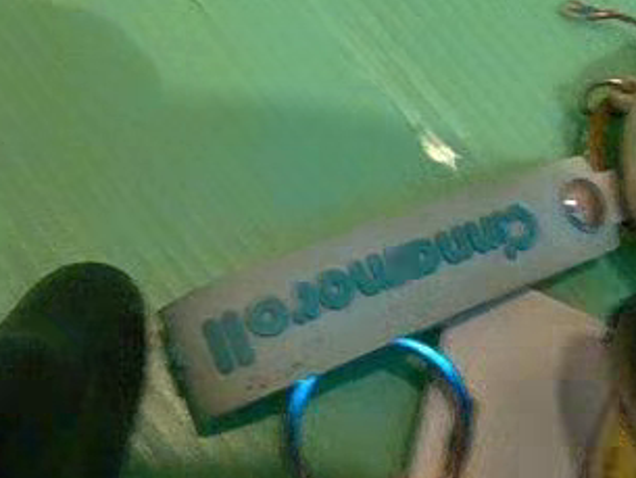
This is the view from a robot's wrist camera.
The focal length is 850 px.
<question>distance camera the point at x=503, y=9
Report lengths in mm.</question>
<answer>134 mm.</answer>
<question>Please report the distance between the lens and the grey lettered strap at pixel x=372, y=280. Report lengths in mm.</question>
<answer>104 mm.</answer>
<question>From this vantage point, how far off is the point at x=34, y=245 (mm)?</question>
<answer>109 mm.</answer>
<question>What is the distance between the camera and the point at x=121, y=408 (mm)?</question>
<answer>88 mm.</answer>
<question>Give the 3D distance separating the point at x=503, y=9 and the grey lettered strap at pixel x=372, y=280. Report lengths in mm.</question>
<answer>56 mm.</answer>
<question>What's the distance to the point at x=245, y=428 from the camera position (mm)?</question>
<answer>104 mm.</answer>
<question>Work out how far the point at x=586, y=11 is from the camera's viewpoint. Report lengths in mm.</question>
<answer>137 mm.</answer>
